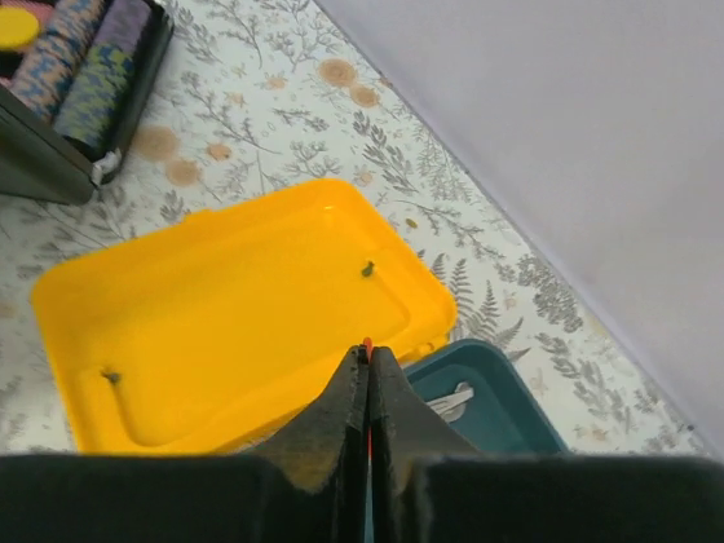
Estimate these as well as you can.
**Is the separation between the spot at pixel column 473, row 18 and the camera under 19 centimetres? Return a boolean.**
False

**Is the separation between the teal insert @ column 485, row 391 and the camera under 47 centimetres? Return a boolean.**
True

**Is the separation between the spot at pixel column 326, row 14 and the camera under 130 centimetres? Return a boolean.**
True

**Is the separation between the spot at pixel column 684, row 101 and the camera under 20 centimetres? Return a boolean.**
False

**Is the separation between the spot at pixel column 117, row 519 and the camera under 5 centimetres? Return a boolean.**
True

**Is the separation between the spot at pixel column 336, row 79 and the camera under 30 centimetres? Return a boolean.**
False

